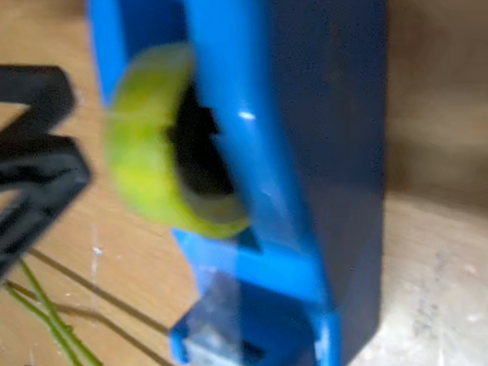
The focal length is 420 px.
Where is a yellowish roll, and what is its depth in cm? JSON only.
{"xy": [148, 172], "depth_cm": 8.2}
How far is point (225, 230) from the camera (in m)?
0.09
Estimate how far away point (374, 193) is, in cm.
10.8
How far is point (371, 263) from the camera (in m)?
0.11
